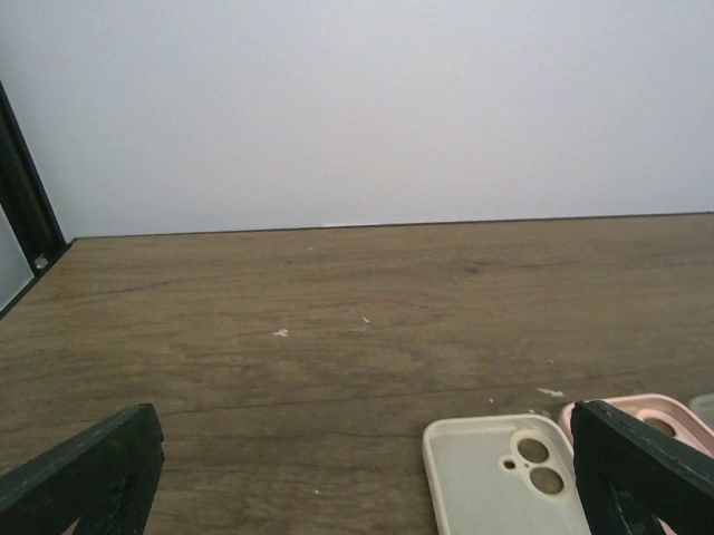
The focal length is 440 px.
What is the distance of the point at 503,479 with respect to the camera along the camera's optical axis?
0.218 meters

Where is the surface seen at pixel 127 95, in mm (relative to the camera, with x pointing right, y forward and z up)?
(-221, 409, 167)

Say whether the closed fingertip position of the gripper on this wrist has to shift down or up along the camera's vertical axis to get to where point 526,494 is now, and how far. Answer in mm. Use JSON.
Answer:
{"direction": "down", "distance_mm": 74}

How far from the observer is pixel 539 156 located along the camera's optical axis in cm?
48.2

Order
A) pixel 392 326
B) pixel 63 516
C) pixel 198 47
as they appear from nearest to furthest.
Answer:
pixel 63 516 → pixel 392 326 → pixel 198 47

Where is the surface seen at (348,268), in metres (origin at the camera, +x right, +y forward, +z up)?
(-0.012, 0.394, 0.003)

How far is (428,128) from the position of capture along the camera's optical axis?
17.88 inches

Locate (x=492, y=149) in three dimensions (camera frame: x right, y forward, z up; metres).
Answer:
(0.142, 0.473, 0.132)

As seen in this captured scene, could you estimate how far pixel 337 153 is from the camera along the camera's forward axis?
0.459 m

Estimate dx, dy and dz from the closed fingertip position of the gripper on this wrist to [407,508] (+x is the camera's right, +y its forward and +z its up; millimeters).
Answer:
(22, 113, -79)

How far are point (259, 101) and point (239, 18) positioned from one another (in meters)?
0.072

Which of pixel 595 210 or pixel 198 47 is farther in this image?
pixel 595 210

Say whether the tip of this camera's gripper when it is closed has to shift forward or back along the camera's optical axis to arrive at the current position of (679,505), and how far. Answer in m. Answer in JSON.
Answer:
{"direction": "back", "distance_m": 0.032}

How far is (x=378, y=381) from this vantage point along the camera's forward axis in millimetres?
278

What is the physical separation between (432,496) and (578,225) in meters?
0.366

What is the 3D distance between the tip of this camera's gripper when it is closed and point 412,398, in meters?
0.179

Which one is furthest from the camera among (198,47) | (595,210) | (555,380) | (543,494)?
(595,210)

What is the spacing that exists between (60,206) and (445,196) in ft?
1.372

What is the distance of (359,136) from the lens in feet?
1.481

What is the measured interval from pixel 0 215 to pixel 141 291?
19.7 centimetres

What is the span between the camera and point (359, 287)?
36.9 cm

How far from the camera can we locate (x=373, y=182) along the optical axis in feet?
1.574

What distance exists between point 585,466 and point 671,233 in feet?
1.540

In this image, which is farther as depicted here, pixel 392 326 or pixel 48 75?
pixel 48 75

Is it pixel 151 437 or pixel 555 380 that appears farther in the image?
pixel 555 380

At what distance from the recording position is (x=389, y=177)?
47.9 cm
